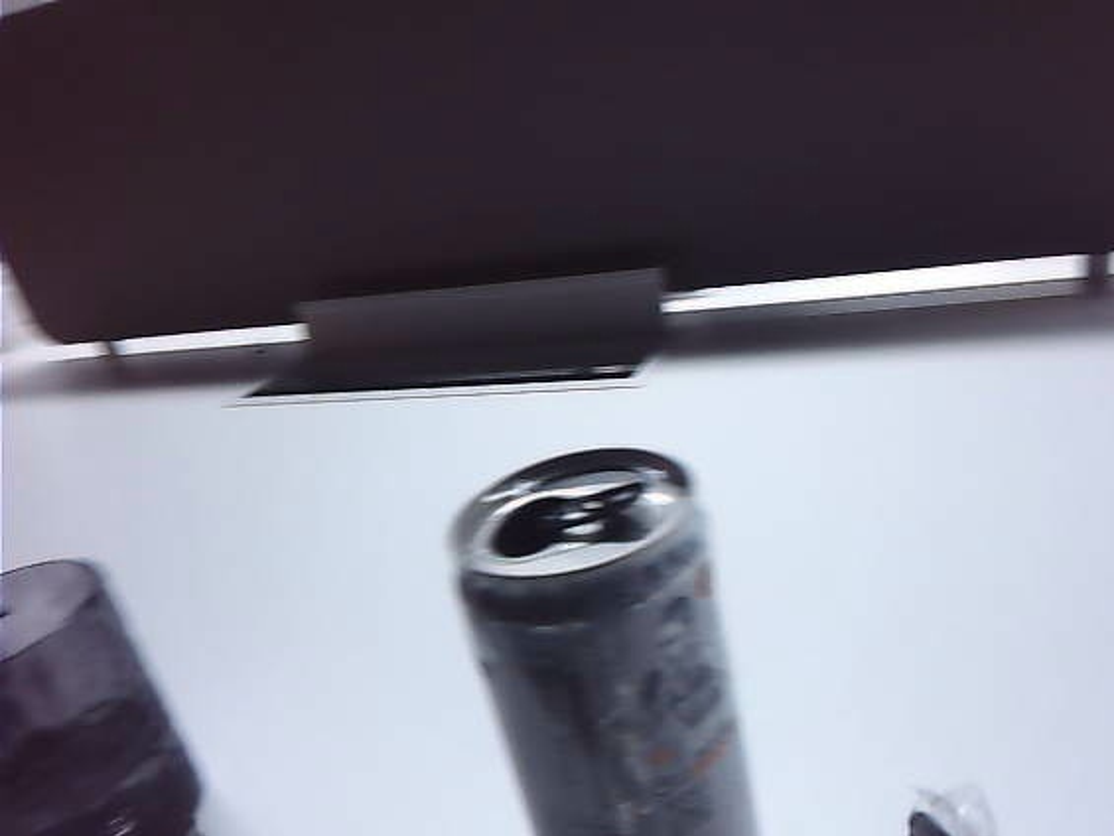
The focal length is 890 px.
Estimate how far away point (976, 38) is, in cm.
56.5
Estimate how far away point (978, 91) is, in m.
0.580
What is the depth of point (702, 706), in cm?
19.5
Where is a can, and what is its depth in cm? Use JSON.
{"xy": [584, 562], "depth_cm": 17.4}
